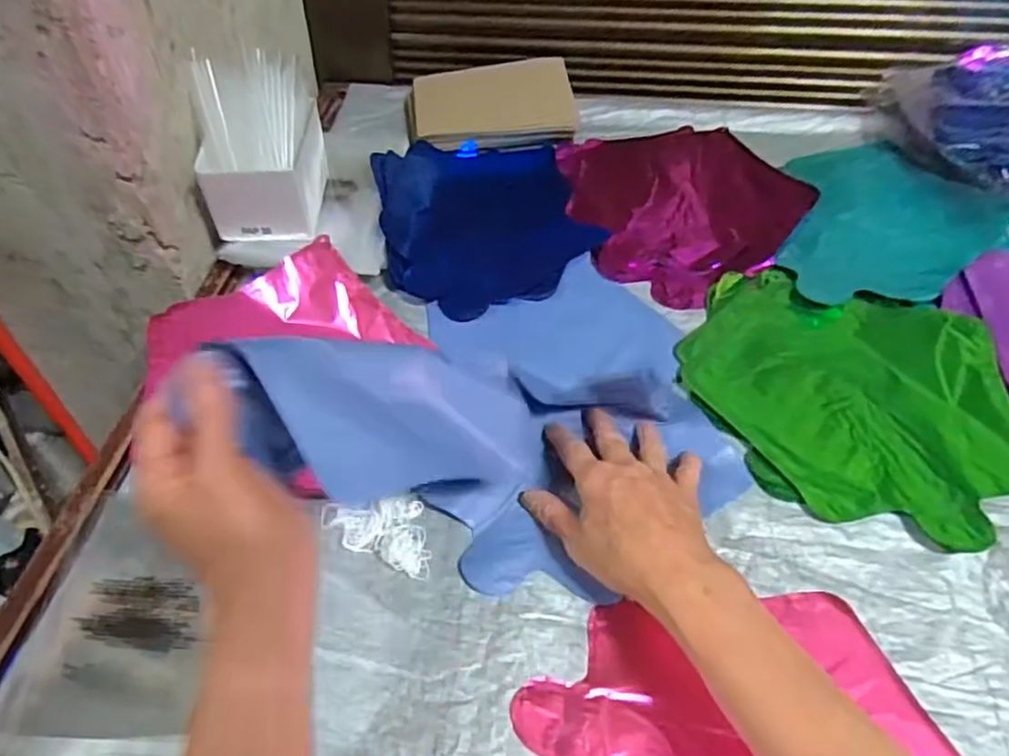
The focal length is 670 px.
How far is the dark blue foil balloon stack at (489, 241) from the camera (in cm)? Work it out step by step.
Opposite edges: (381, 232), (609, 232)
Real size ≈ 23.2 cm
Size in the image = 609 − 381 = 228 px
Depth = focal length × real size / size in the image = 670 × 23.2 / 228 = 68.2 cm
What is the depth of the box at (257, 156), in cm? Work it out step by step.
Opposite edges: (255, 49), (255, 241)
Real size ≈ 18.1 cm
Size in the image = 241 − 49 = 192 px
Depth = focal length × real size / size in the image = 670 × 18.1 / 192 = 63.2 cm
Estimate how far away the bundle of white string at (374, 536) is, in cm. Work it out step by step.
Opposite edges: (323, 526), (423, 526)
Real size ≈ 7.1 cm
Size in the image = 423 − 323 = 100 px
Depth = focal length × real size / size in the image = 670 × 7.1 / 100 = 47.6 cm
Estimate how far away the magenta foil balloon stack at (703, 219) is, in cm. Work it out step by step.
Opposite edges: (568, 205), (814, 204)
Real size ≈ 25.4 cm
Size in the image = √((814 − 568)² + (205 − 204)²) = 246 px
Depth = focal length × real size / size in the image = 670 × 25.4 / 246 = 69.2 cm
